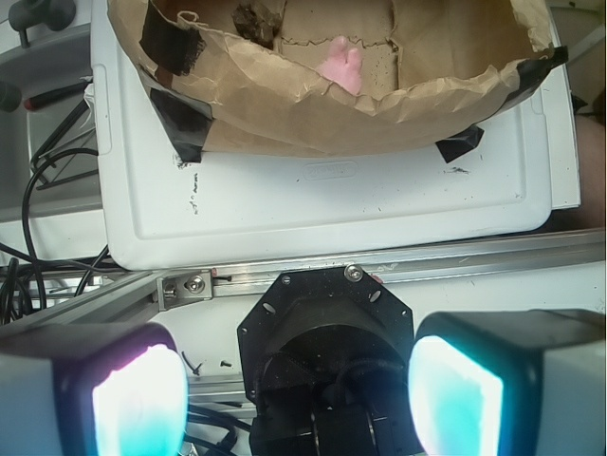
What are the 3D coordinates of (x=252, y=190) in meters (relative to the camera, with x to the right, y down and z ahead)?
(-0.031, -0.036, 0.274)

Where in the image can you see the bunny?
[342, 64]

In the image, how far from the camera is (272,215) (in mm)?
274

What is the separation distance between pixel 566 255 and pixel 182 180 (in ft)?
1.21

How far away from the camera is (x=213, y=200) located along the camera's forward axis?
0.27m

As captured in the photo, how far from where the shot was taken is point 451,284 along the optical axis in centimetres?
28.2

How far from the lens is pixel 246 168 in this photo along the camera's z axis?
274 mm

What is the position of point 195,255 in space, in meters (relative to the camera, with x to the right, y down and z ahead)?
(-0.080, 0.020, 0.272)

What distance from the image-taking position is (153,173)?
0.895 ft

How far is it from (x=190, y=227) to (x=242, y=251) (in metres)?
0.05

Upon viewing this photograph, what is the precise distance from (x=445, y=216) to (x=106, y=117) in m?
0.31

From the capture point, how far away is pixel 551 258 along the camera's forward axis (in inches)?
11.03

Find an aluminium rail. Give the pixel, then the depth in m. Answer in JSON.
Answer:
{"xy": [475, 262], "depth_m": 0.281}

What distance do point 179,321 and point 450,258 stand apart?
25.5 centimetres

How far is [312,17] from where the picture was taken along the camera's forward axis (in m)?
0.27

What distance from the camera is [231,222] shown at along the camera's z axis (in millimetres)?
273
